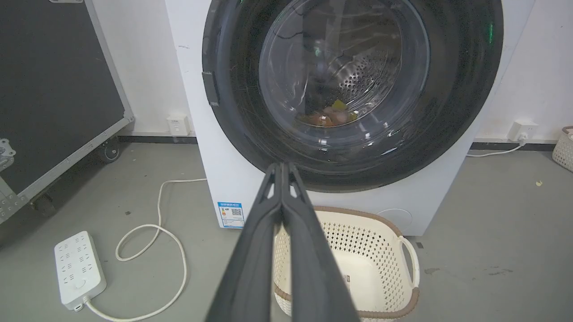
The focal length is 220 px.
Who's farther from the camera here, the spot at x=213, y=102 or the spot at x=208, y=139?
spot at x=208, y=139
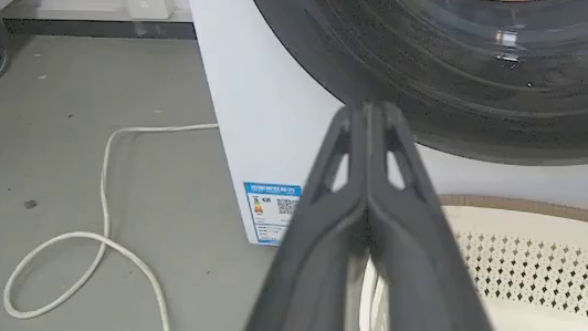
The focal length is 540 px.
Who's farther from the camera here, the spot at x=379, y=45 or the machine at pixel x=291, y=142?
machine at pixel x=291, y=142
